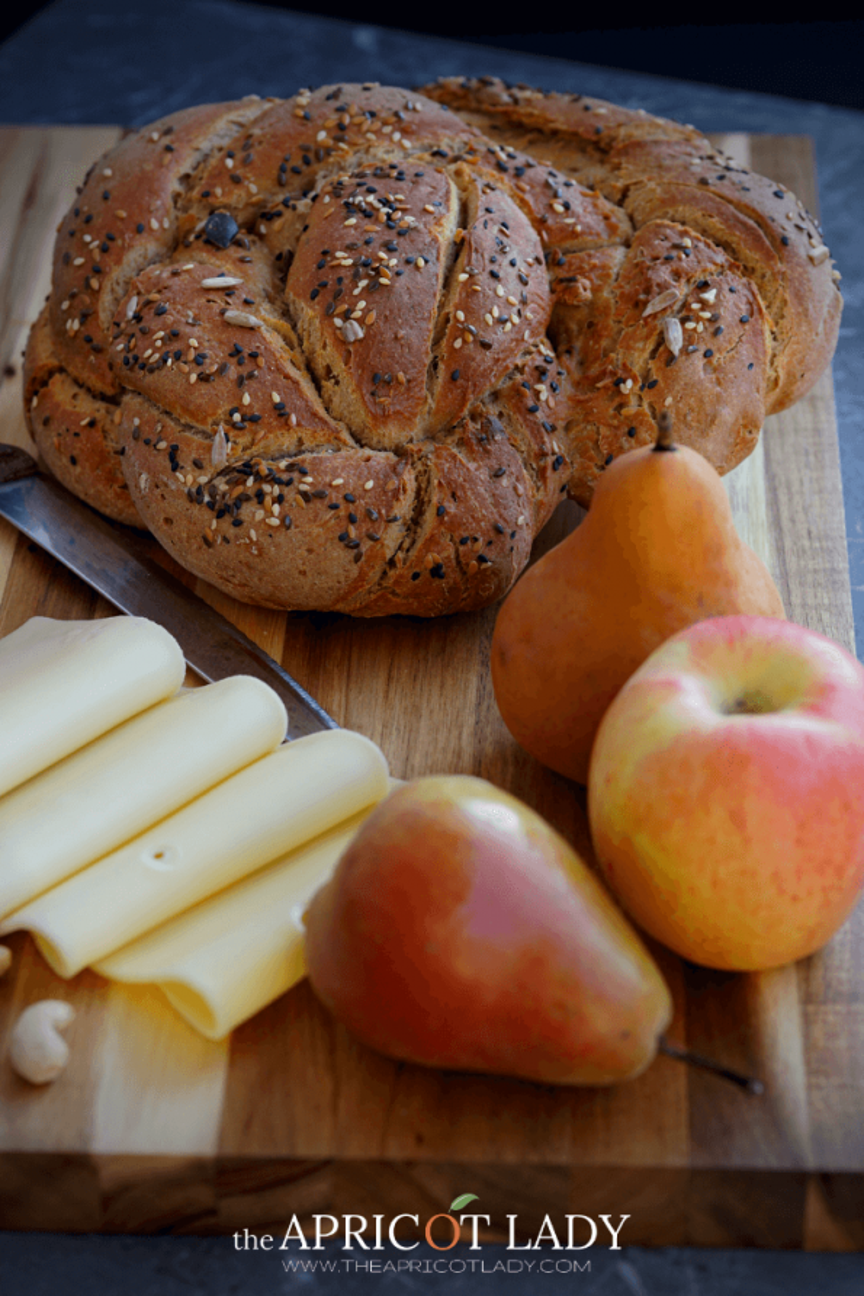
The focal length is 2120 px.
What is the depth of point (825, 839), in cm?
47.6
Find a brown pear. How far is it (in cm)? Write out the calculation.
Location: (619, 597)
Edge pixels: (511, 731), (718, 475)
Apparent size = sqrt((718 - 511)**2 + (731 - 475)**2) = 329 px
Real size ~ 8.1 cm
Distance from the camera = focal length * real size / apparent size = 2120 * 8.1 / 329 = 52.2 cm
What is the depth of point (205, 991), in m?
0.492
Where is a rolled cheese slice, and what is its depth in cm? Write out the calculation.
Location: (235, 940)
Edge pixels: (166, 993), (369, 812)
Apparent size = sqrt((369 - 166)**2 + (993 - 812)**2) = 272 px
Real size ~ 6.5 cm
Distance from the camera = focal length * real size / apparent size = 2120 * 6.5 / 272 = 50.7 cm
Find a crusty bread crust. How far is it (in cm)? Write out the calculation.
Location: (410, 329)
Edge pixels: (26, 387), (828, 270)
Apparent size = sqrt((828 - 26)**2 + (387 - 270)**2) = 810 px
Real size ~ 23.4 cm
Distance from the camera = focal length * real size / apparent size = 2120 * 23.4 / 810 = 61.2 cm
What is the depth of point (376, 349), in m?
0.582
